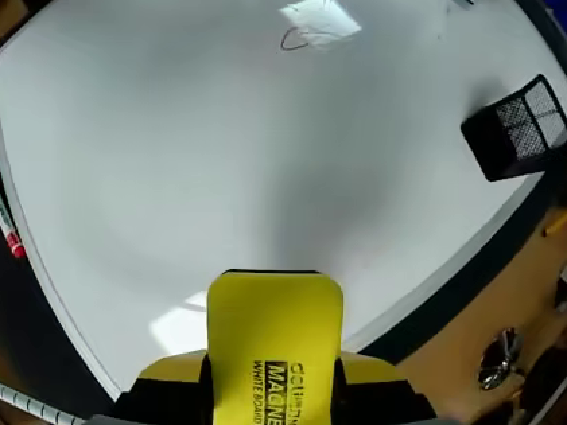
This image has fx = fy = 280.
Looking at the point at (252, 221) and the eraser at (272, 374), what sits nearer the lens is the eraser at (272, 374).
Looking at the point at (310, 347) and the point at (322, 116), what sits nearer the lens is the point at (310, 347).
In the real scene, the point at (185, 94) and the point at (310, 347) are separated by 0.23 m, point to point.
